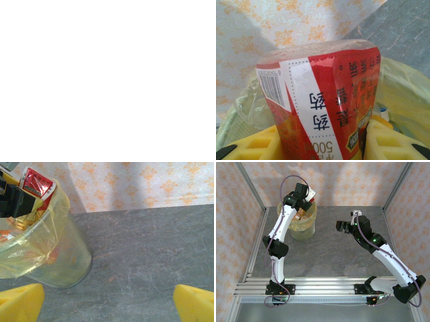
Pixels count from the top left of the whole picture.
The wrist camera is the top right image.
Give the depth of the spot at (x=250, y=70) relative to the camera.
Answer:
about 36.7 centimetres
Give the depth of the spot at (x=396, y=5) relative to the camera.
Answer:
about 38.9 centimetres
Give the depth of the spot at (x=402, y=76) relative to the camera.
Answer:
about 8.8 centimetres
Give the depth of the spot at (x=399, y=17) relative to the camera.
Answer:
about 37.6 centimetres
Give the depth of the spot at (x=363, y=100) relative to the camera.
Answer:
about 7.0 centimetres
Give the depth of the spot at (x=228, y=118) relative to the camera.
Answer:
about 16.5 centimetres
